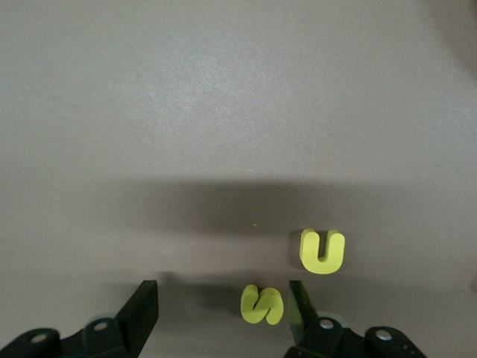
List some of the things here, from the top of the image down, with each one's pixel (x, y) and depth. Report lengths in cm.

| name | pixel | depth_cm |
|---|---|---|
| yellow foam letter | [332, 259] | 16.1 |
| yellow foam letter | [267, 304] | 16.4 |

